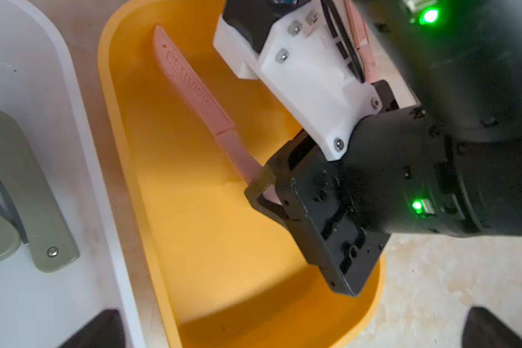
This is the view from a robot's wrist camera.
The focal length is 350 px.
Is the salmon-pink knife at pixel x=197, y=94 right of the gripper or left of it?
Left.
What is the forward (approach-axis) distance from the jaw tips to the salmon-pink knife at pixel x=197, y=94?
16.6 cm.
